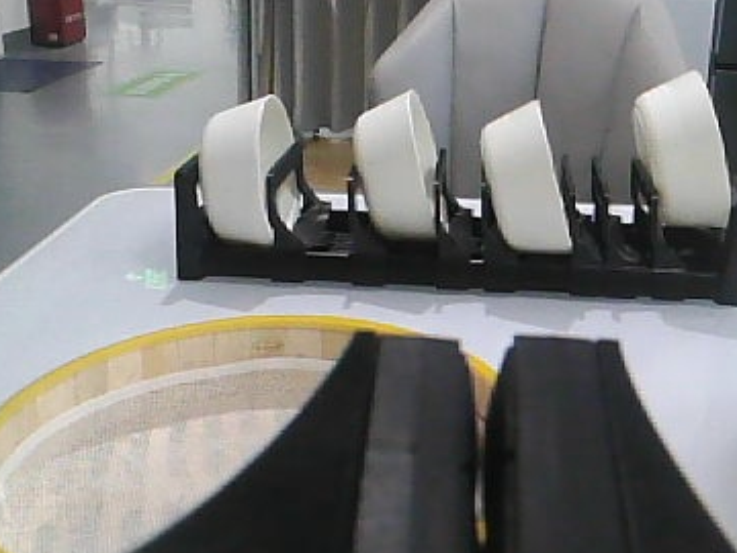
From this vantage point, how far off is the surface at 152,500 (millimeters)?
The camera is 454 millimeters from the surface at 152,500.
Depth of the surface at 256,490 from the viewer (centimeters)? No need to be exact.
About 9 centimeters from the camera.
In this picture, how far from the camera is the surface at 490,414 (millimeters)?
111 millimeters.
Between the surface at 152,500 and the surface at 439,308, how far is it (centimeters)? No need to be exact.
It's about 29 centimeters.
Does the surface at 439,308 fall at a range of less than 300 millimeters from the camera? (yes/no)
no
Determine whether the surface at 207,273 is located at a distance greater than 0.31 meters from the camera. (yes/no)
yes
